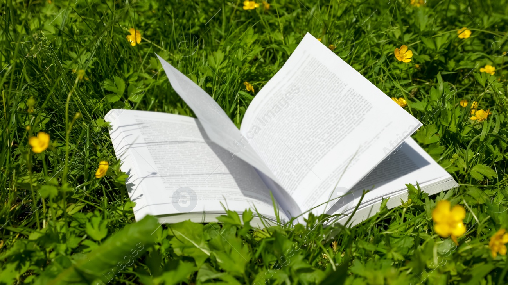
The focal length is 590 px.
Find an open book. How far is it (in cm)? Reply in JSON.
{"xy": [275, 148], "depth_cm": 50.9}
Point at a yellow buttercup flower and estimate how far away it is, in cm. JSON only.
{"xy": [449, 220], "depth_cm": 38.9}
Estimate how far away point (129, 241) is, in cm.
38.5
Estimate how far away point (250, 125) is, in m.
0.540
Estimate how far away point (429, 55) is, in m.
0.649
